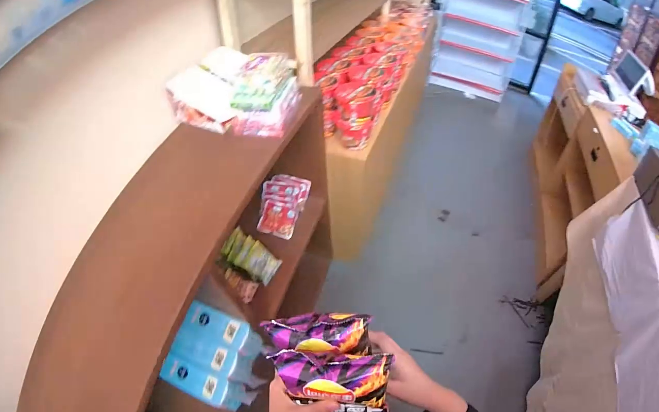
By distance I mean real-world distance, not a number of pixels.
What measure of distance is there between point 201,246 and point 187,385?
451mm

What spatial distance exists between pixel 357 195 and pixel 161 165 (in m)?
0.76

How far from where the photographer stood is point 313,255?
54.25 inches

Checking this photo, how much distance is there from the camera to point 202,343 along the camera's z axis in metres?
0.77

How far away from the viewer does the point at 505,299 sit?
136.7 cm

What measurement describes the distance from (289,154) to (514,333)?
1339mm

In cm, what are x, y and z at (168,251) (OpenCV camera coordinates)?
(-30.6, 8.2, 53.9)

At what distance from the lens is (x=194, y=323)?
0.81 m

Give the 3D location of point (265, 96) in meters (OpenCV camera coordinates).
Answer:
(-0.151, -0.248, 0.683)

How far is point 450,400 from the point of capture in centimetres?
33.3

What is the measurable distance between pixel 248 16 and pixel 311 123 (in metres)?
0.51

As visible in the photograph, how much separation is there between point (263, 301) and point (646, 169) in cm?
135.2

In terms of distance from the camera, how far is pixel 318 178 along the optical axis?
3.858 feet

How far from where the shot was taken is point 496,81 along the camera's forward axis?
239.6cm

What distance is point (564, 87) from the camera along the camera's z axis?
4.536ft

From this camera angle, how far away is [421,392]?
0.34 m

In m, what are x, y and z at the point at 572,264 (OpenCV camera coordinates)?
(0.977, 0.234, 0.993)
